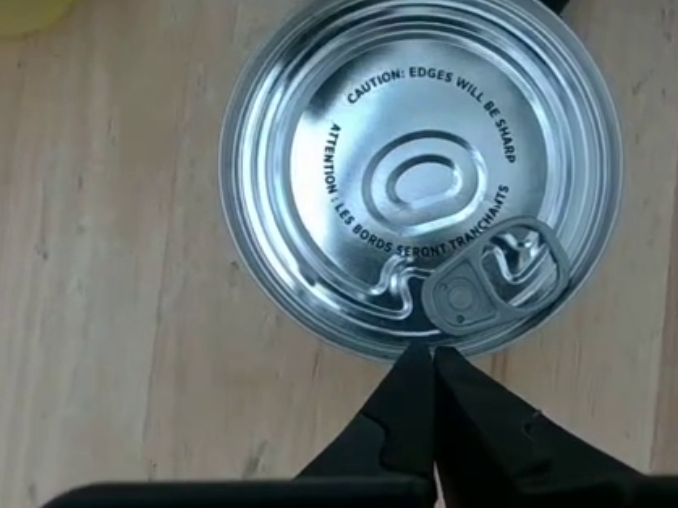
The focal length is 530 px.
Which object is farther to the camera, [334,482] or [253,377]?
[253,377]

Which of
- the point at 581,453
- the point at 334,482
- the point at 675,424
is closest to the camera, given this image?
the point at 334,482

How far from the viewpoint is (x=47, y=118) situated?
0.13 metres

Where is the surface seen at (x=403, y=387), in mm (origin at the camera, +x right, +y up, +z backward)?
(11, -22, -84)

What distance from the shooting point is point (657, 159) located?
116mm

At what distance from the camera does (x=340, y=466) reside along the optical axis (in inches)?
2.34

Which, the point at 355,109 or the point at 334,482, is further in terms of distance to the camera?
the point at 355,109

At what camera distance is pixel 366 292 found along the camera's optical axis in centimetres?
12.0

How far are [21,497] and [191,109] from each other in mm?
105

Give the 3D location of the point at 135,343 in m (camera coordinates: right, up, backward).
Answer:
(-0.049, -0.022, -0.129)

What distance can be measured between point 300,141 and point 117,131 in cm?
4.3

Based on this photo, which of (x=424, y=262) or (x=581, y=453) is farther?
(x=424, y=262)

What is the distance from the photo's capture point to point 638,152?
117 millimetres

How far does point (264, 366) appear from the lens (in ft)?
0.41

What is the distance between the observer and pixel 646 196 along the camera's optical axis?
11.7cm

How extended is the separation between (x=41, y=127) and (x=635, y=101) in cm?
13.9

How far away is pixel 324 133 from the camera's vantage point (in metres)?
0.12

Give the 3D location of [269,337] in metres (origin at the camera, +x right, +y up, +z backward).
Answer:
(-0.016, -0.020, -0.125)

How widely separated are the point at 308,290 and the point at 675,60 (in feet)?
0.33

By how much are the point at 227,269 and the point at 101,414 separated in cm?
4.8

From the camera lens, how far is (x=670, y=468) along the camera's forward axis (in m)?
0.12

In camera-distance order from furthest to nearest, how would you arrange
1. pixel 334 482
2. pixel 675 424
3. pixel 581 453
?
pixel 675 424 → pixel 581 453 → pixel 334 482

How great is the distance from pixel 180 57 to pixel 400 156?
2.19 inches
